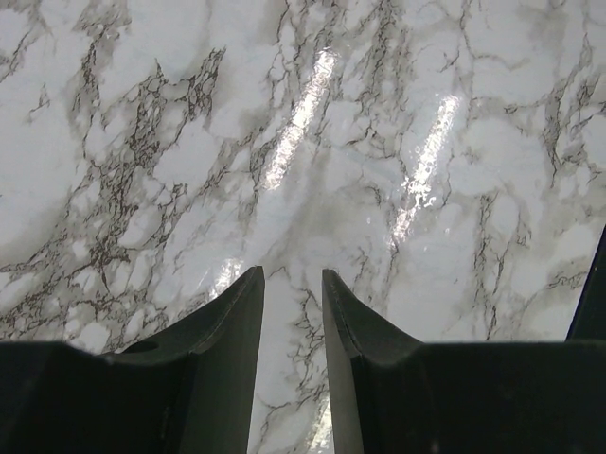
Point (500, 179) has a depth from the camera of 33 cm.
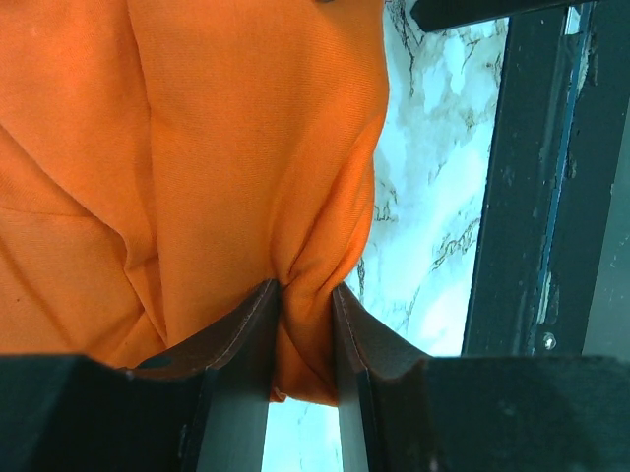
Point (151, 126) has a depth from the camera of 12 cm.
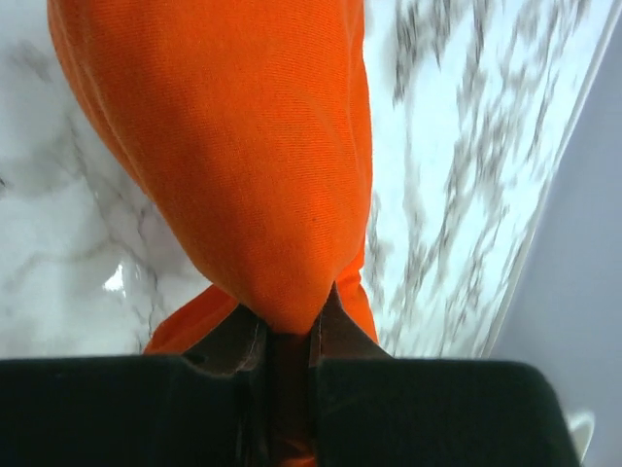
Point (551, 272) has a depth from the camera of 56 cm.
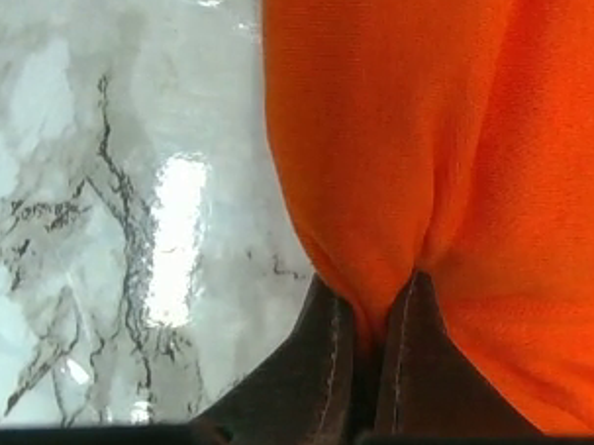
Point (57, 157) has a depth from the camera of 19 cm.
